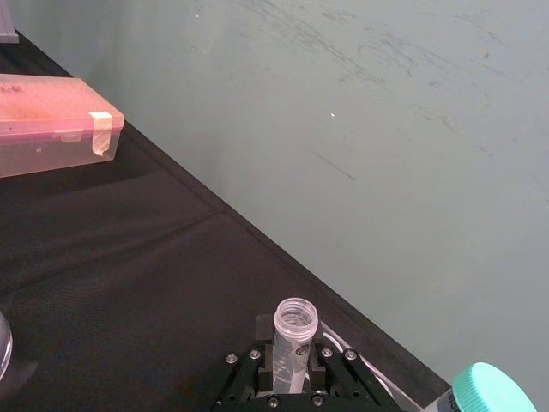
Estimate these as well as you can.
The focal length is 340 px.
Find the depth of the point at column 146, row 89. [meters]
0.910
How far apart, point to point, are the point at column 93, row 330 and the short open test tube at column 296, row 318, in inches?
6.0
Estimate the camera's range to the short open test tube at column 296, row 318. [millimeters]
147
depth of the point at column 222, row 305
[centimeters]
28.1
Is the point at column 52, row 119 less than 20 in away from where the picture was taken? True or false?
True.
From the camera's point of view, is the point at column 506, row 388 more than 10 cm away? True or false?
True.
